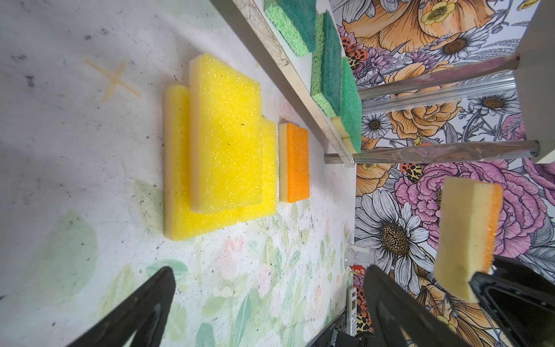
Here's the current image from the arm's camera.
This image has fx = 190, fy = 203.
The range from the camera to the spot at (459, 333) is 583 mm.
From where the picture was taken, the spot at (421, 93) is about 772 mm away.
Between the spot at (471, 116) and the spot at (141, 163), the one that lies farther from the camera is the spot at (471, 116).
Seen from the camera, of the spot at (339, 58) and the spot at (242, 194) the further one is the spot at (339, 58).
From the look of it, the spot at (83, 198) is 120 mm from the camera.
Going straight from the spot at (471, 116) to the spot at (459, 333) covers 664 mm.
